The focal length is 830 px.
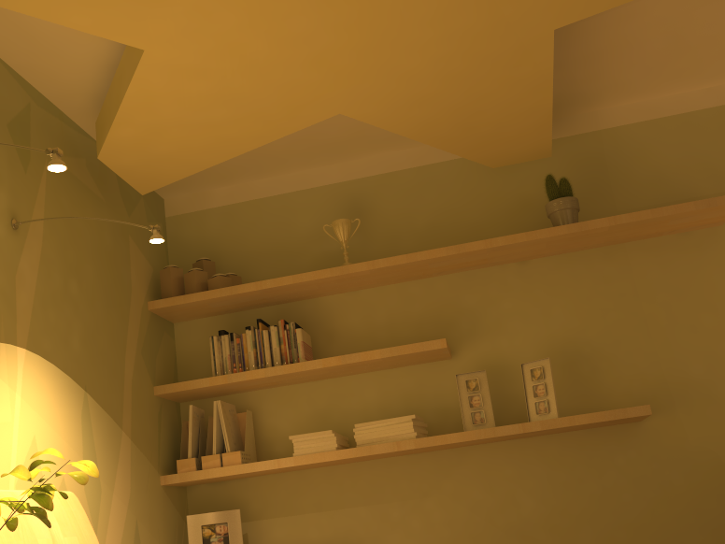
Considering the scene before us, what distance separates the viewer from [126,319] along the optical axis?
355 cm

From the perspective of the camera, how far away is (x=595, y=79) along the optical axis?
3701 millimetres

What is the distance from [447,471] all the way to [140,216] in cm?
186

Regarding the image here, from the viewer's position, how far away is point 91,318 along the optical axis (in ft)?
10.6

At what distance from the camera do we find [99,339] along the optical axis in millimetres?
3261

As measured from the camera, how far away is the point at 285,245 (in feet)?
13.4

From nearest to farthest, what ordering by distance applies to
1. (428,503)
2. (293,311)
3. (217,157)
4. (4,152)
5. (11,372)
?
1. (11,372)
2. (4,152)
3. (217,157)
4. (428,503)
5. (293,311)

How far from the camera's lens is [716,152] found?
3.84 m

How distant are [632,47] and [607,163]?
0.61 metres

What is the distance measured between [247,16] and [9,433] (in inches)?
57.9

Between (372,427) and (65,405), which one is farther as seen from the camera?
(372,427)

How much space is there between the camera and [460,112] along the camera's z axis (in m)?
3.27

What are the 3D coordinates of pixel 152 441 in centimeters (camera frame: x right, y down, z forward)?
(-92, 74, 358)

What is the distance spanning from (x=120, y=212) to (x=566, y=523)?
7.81ft

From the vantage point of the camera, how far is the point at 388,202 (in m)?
4.06

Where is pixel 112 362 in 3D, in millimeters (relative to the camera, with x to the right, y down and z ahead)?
(-1018, 367, 3337)

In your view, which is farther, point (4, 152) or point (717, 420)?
point (717, 420)

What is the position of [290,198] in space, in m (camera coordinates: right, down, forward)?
(-0.36, -0.37, 4.16)

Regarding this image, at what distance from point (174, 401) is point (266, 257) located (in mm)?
829

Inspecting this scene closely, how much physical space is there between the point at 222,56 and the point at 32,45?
74cm

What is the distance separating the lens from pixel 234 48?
2632 millimetres

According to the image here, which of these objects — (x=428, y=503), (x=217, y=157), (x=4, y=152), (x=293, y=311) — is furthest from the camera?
(x=293, y=311)

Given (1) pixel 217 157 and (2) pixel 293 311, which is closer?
(1) pixel 217 157
